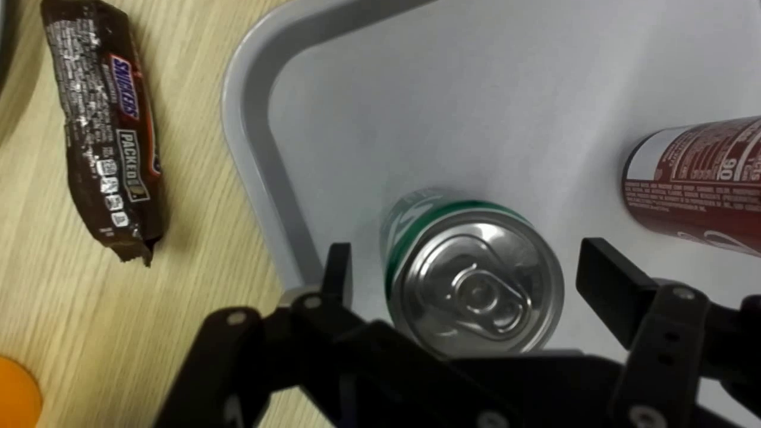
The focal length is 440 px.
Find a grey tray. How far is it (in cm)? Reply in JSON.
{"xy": [492, 98], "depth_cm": 23.7}
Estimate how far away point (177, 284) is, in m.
0.241
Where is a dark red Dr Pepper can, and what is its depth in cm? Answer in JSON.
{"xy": [693, 165], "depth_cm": 18.6}
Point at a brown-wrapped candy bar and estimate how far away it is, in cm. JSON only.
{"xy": [112, 149], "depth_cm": 20.5}
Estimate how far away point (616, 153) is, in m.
0.240
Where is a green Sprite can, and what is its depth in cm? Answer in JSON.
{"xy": [474, 274], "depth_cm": 15.9}
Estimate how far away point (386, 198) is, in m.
0.240
